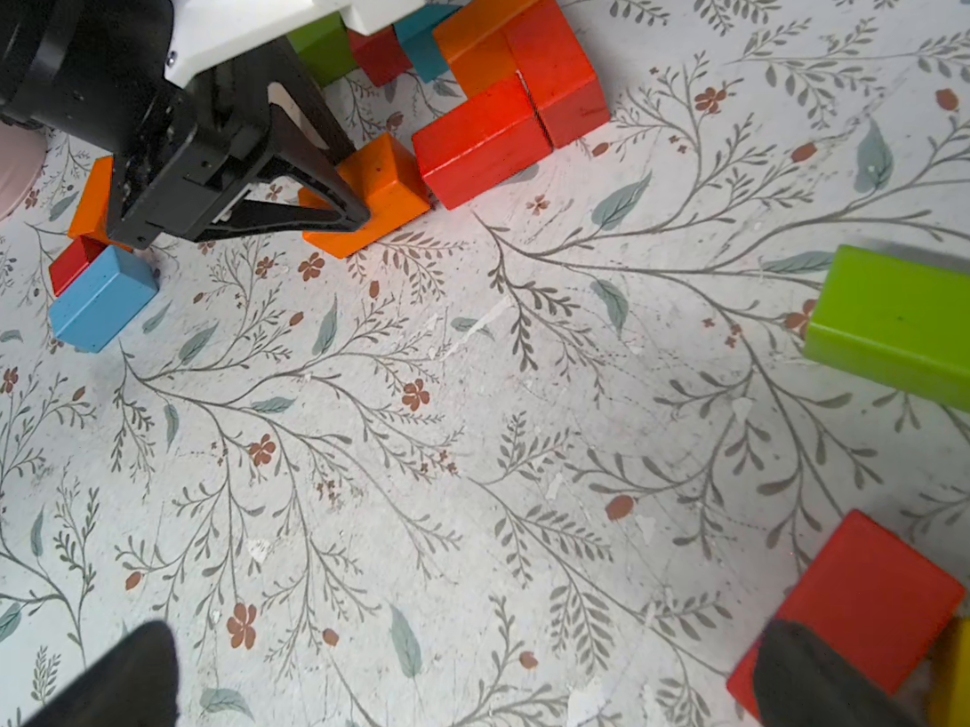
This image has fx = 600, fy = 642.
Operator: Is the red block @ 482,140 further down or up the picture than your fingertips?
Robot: In the picture, the red block @ 482,140 appears further up.
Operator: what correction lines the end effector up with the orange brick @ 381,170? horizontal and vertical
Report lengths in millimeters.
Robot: You'd go 49 mm to the left and 17 mm up.
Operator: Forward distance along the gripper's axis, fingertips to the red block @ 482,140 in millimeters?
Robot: About 218 mm.
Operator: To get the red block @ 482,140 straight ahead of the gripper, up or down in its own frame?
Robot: To aim directly at the red block @ 482,140, the end effector must shift, in its own frame, up.
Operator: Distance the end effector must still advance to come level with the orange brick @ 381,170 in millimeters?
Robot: 231 mm ahead.
